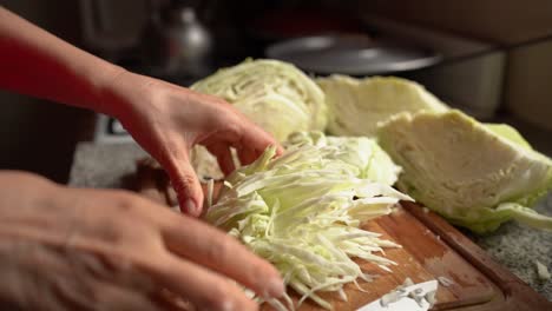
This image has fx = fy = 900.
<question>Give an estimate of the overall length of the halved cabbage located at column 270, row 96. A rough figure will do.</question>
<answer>0.17 metres</answer>
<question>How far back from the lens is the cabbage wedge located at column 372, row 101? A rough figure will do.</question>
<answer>1.14 metres</answer>
